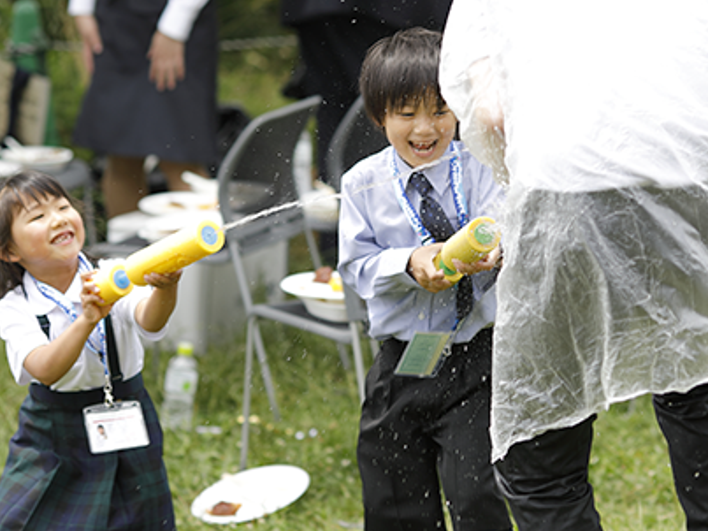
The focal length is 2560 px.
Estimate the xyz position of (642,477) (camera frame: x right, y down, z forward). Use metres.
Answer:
(0.83, 0.61, 7.39)

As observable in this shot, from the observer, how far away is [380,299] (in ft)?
16.1

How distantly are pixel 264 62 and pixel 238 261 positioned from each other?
11893 millimetres

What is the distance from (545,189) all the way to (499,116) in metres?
0.29

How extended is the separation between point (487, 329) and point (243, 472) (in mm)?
2784

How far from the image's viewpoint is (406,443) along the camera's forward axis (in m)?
4.92

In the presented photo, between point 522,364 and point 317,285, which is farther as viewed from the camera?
point 317,285

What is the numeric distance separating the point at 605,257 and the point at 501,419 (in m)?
0.37

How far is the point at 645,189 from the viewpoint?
3978 mm

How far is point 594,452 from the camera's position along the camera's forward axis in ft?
25.6

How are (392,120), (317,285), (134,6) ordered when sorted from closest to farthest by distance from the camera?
(392,120)
(317,285)
(134,6)

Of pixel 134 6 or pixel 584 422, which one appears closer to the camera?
pixel 584 422

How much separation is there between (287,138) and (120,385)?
2.76 meters

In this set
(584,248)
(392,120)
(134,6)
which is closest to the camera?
(584,248)

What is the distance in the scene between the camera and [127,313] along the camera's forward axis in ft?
16.3

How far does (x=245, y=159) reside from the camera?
7567mm

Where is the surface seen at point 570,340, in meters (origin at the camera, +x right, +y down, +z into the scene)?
(0.35, 0.12, 4.18)

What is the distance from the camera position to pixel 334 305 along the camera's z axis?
7067 millimetres

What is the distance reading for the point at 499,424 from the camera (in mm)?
4255

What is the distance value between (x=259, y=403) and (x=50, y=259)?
3701 mm

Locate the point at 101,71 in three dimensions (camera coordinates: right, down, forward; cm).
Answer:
(-104, -80, 1057)

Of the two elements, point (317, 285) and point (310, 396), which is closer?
point (317, 285)

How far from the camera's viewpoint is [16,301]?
4.95 meters
